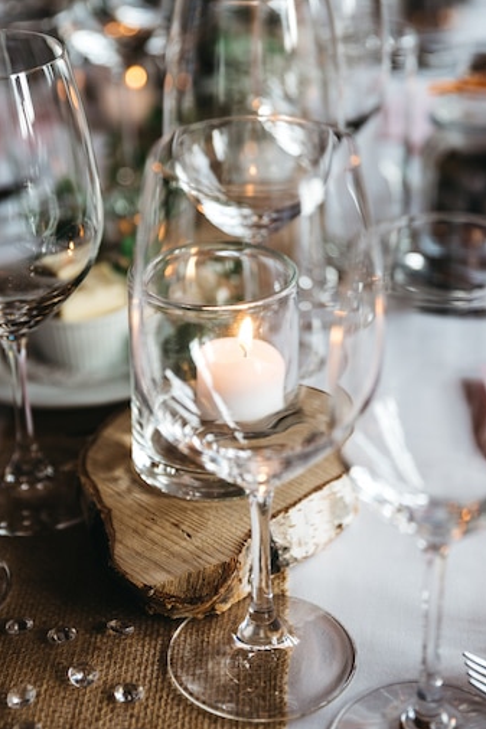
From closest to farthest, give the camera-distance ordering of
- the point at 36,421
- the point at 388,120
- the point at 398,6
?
the point at 36,421
the point at 388,120
the point at 398,6

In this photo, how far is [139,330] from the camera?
611 mm

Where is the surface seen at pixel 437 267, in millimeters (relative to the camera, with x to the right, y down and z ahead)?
(178, -89, 1043)

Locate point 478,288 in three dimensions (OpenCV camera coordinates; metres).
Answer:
(0.21, -0.07, 1.02)

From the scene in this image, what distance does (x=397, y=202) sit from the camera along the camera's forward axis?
1231 millimetres

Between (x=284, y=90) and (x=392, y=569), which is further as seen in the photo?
(x=284, y=90)

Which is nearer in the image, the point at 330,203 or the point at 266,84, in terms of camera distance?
the point at 330,203

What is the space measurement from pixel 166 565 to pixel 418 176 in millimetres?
700

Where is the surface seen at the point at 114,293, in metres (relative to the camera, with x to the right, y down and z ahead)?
(-0.11, -0.06, 0.99)

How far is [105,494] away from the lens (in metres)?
0.77

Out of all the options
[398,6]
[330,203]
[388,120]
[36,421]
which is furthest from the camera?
[398,6]

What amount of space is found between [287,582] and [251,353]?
17 cm

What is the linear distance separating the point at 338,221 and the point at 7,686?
13.3 inches

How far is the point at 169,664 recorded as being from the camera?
68 centimetres

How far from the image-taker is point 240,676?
0.67 meters

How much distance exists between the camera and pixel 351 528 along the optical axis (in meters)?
0.80

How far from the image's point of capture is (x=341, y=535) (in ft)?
2.59

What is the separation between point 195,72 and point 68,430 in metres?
0.33

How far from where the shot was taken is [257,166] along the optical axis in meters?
0.88

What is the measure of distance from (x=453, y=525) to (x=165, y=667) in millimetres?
210

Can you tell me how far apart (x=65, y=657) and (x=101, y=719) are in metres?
0.06

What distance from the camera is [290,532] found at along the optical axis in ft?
2.46

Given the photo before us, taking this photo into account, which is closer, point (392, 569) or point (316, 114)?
point (392, 569)
